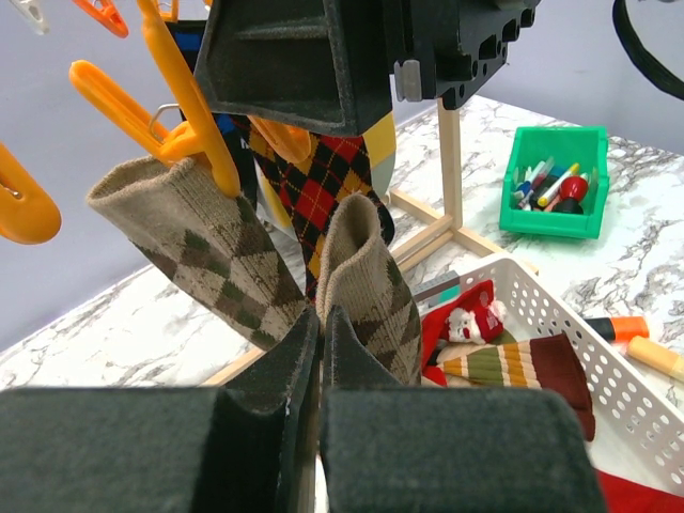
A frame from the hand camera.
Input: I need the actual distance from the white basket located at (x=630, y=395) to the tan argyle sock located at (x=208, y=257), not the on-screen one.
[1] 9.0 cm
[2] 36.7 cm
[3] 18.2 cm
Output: 2
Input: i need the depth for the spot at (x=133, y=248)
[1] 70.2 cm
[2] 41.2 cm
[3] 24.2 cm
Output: 1
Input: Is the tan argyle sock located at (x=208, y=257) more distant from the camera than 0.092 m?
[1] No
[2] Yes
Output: 2
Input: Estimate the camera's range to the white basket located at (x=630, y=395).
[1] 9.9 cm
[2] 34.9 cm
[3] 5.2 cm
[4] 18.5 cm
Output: 2
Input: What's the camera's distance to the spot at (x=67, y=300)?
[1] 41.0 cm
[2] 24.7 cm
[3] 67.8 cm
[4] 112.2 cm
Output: 3
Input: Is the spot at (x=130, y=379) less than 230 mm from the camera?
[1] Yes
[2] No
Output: 2
